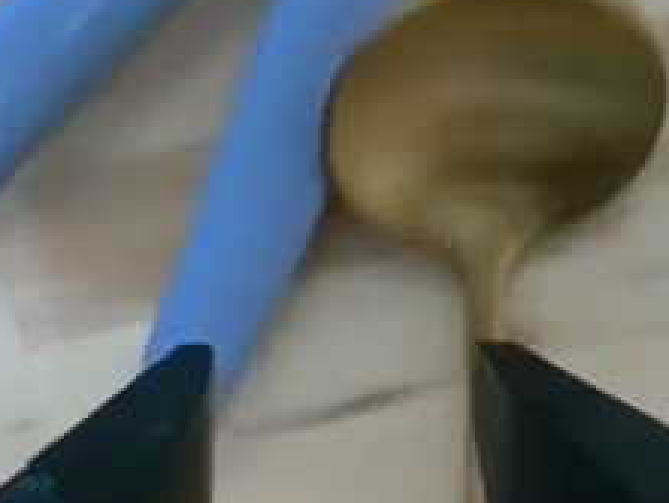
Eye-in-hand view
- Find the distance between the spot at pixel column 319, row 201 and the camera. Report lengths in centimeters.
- Looks like 12.2 centimeters.
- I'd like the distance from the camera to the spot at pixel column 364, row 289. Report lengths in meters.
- It's 0.131 meters away.
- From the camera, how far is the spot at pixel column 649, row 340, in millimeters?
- That's 132 millimeters.
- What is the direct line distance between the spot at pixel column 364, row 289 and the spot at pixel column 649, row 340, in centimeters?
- roughly 3.8 centimeters
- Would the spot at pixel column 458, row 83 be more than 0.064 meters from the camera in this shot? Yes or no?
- Yes.
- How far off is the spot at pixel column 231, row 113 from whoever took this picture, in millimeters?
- 124 millimeters.
